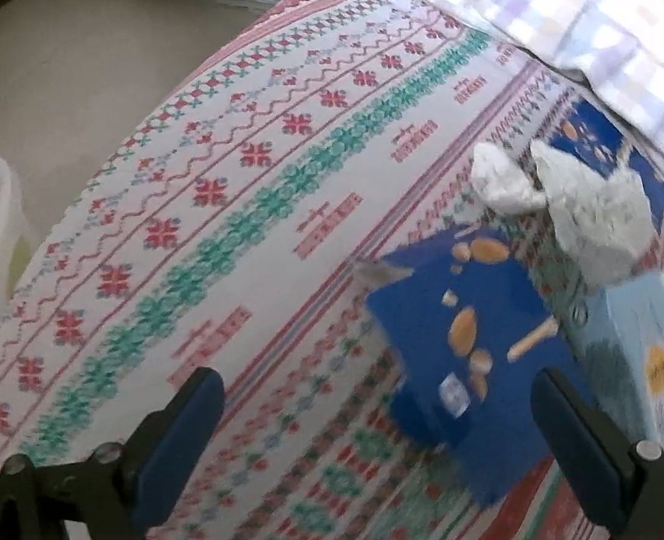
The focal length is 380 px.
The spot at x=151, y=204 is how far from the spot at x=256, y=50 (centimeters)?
Roughly 11.5 cm in a straight line.
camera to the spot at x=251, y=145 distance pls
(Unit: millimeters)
That's 168 mm.
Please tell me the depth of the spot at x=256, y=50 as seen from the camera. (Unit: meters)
The spot at x=256, y=50 sits about 0.196 m away.
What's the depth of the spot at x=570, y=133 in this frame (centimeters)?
I'd estimate 17.7 cm.
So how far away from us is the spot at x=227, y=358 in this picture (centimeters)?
Depth: 13.1 cm.
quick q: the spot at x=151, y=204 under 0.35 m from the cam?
yes
